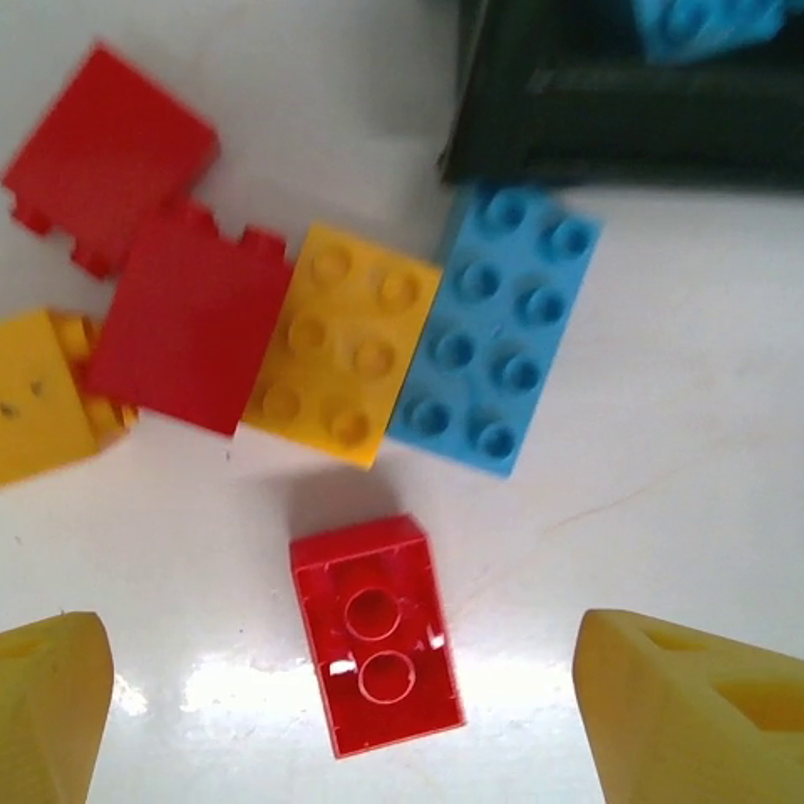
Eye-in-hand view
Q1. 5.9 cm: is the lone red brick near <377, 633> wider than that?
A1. no

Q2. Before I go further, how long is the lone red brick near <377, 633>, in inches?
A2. 2.0 in

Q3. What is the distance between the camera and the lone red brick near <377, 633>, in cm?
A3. 14.8 cm

